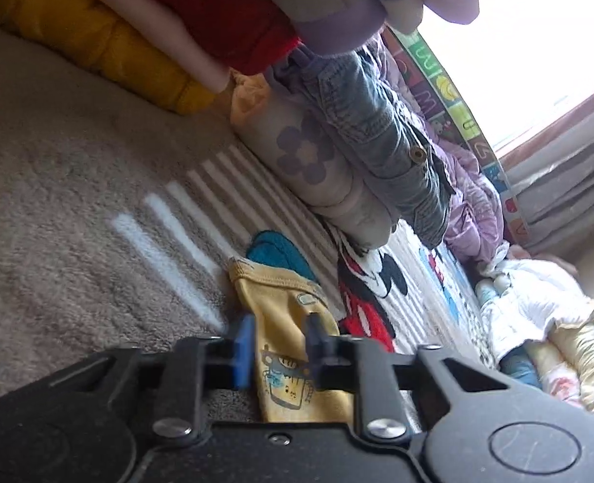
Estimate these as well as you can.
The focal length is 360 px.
How much farther point column 501, row 70 is than point column 165, row 333 from the camera: 1316 mm.
How much farther point column 509, row 204 is than point column 103, row 168 from the camera: 1511 mm.
How much farther point column 238, row 410 is than point column 488, row 399 from the camera: 69 mm.
The distance from the camera to point column 40, row 125 comes out to 120 mm.
The direct distance between point column 103, row 168 and point column 165, row 333 works out to 78 mm.
